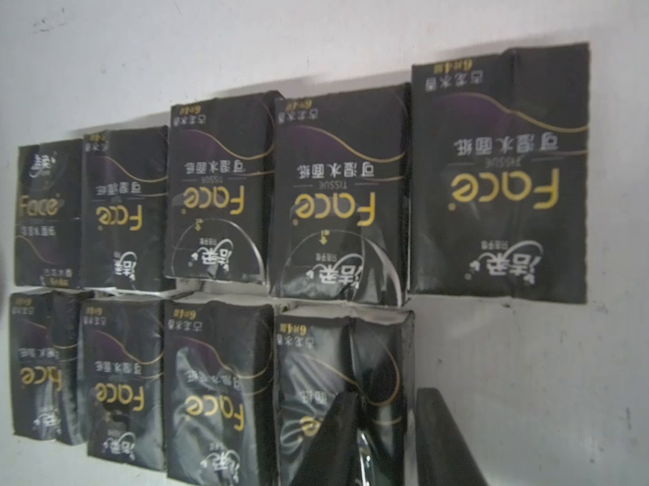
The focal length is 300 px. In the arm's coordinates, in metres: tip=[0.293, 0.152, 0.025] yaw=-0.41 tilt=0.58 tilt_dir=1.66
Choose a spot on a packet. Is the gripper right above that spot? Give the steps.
Packet: pixel (499, 109)
Spot straight below the gripper: (376, 400)
Gap right in the picture ≈ 0.035 m
Gap up in the picture ≈ 0.078 m
Picture right, in the arm's axes = (cos(yaw), sin(yaw)) = (cos(-0.41), sin(-0.41)) = (0.917, -0.399)
Picture up, in the arm's axes = (-sin(yaw), cos(yaw)) = (0.399, 0.917)
Move = gap right × picture right + gap up × picture up = 0.035 × (0.917, -0.399) + 0.078 × (0.399, 0.917) = (0.063, 0.058) m
New position = tip + move = (0.293, 0.152) + (0.063, 0.058) = (0.356, 0.210) m
Length of the move = √(0.063² + 0.058²) = 0.086 m
Lined up (within 0.02 m)? 0.086 ≥ 0.02, so no
